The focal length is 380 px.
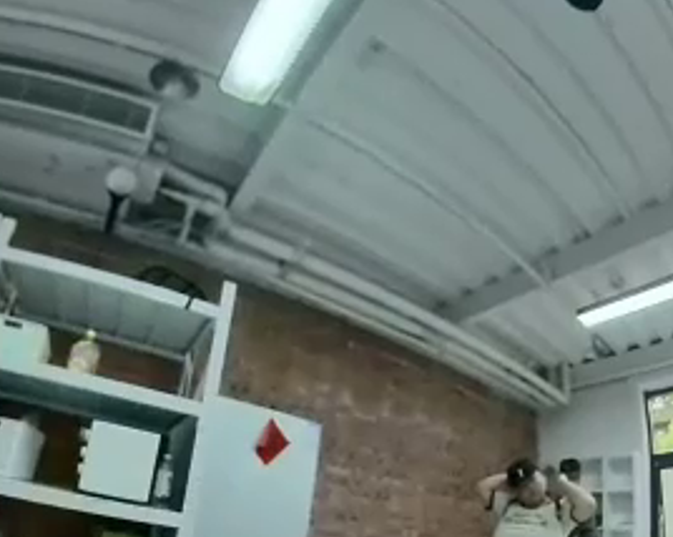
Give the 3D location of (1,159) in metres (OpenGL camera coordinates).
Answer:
(-1.620, 0.723, -1.571)

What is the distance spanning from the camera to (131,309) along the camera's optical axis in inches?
58.21

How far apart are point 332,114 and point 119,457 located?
1.832m

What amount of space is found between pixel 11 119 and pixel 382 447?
2.942 meters

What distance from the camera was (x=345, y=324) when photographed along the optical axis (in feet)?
9.333

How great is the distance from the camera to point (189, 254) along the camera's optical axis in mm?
2247

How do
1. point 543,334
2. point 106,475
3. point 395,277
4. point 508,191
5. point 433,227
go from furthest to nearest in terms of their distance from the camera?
point 543,334
point 395,277
point 433,227
point 508,191
point 106,475

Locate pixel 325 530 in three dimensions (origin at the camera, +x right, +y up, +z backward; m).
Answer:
(0.014, -1.548, -1.954)

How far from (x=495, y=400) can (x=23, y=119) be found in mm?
4256

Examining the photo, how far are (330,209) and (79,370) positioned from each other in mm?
1800

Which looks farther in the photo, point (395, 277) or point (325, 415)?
point (395, 277)

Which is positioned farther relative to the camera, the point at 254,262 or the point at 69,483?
the point at 254,262

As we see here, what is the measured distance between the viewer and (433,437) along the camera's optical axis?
2.887 m

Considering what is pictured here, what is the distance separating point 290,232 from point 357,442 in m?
1.504

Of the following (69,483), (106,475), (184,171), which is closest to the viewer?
(106,475)

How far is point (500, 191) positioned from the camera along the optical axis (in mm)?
2337

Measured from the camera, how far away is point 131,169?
5.809ft

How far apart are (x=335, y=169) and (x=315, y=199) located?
0.870ft

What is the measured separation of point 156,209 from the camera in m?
2.160

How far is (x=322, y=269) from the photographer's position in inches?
92.27

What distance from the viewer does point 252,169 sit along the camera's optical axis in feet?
6.583

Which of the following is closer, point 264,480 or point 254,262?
point 264,480

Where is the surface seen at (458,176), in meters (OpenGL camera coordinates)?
(0.673, 0.520, -2.286)
